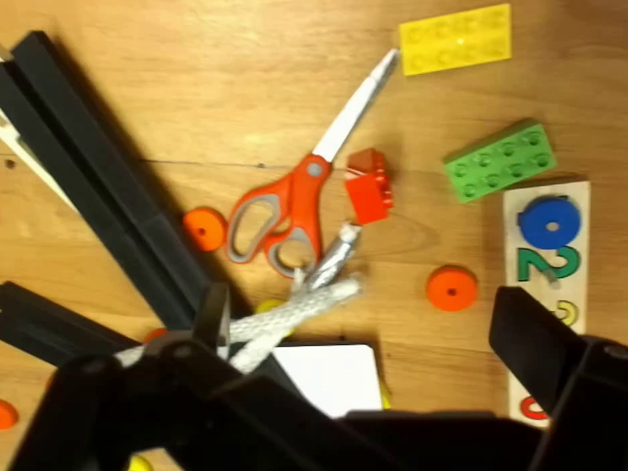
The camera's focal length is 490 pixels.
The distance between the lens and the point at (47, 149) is 36.8 centimeters.
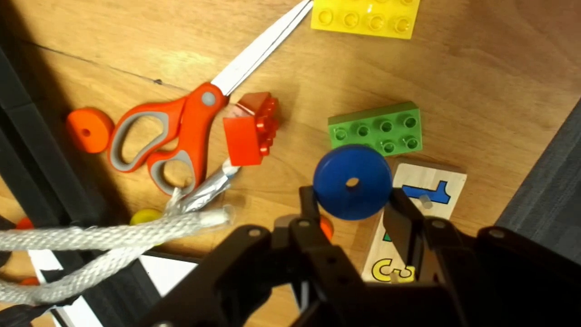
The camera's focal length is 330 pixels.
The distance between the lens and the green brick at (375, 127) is 23.9 centimeters.
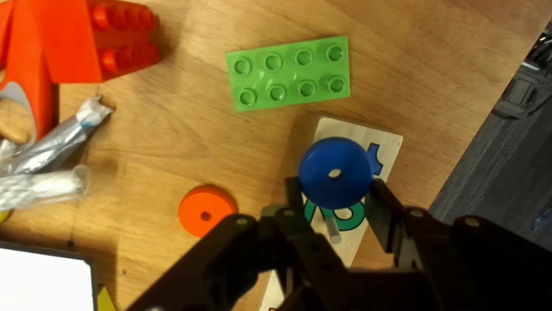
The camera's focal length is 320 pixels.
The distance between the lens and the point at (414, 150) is 20.9 centimeters.
